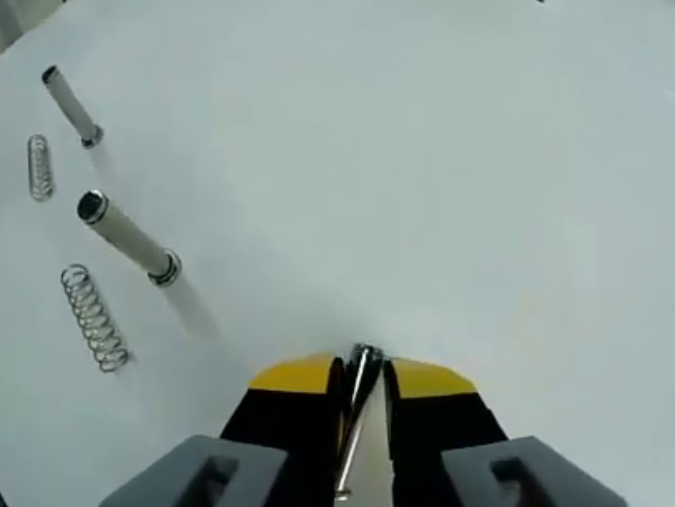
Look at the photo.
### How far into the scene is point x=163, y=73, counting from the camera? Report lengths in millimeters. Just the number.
214

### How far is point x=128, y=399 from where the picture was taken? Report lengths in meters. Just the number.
0.121

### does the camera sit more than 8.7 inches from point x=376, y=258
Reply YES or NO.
NO.

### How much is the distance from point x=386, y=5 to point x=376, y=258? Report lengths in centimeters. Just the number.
24.9

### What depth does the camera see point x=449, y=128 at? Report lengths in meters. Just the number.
0.186

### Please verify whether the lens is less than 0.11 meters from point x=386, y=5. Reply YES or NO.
NO.

